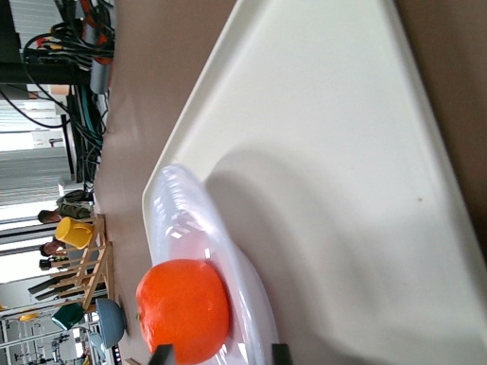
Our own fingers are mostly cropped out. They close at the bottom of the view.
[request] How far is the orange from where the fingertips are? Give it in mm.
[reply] 64
